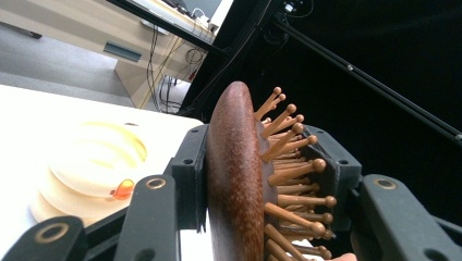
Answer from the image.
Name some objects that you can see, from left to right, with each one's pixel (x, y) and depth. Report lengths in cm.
1. wooden desk: [31, 121]; 33.5 cm
2. wooden desk: [85, 24]; 121.5 cm
3. cream spiral object: [93, 173]; 21.0 cm
4. black cable: [149, 70]; 157.6 cm
5. black cable: [168, 103]; 194.9 cm
6. black cable: [189, 56]; 166.9 cm
7. black metal rail: [434, 122]; 91.3 cm

